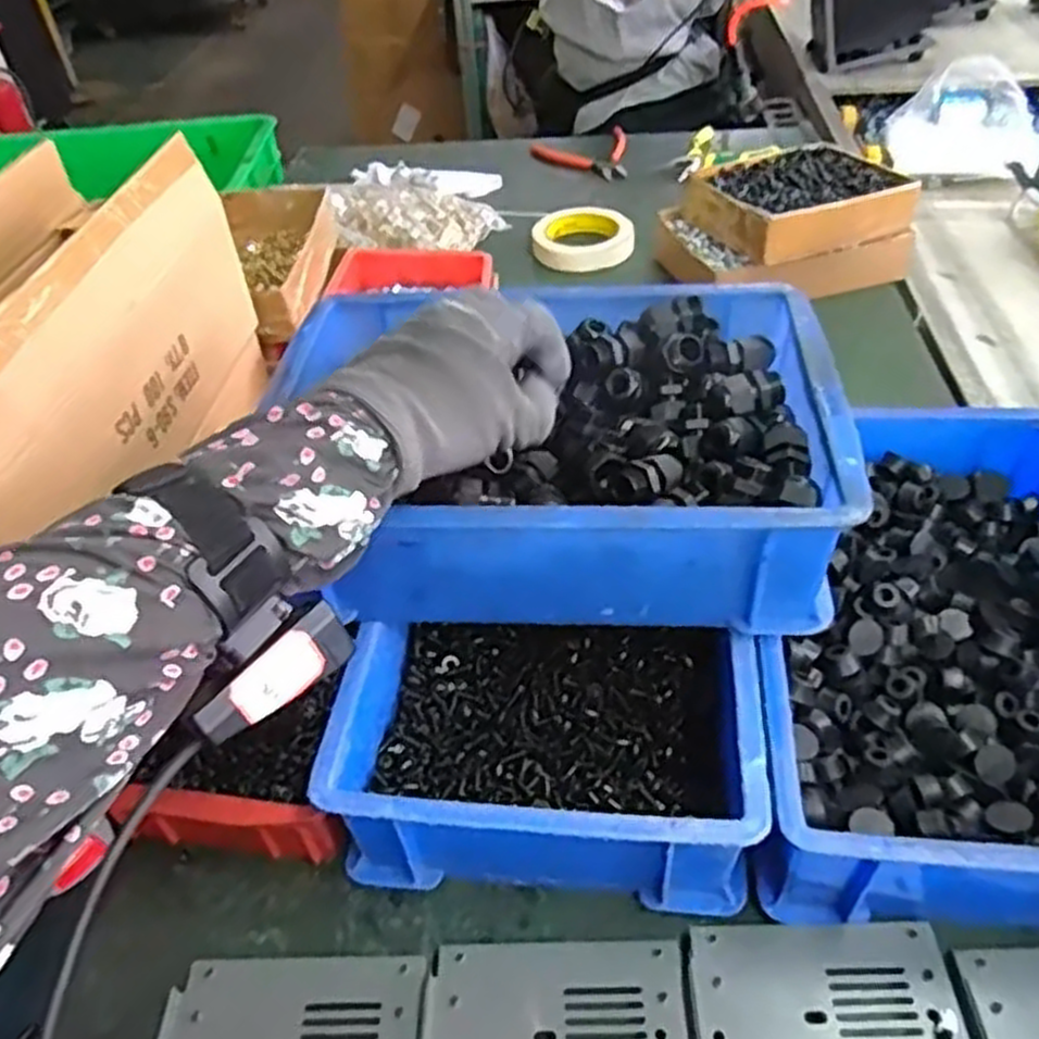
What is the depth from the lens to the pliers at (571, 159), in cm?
108.7
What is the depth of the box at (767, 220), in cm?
81.1
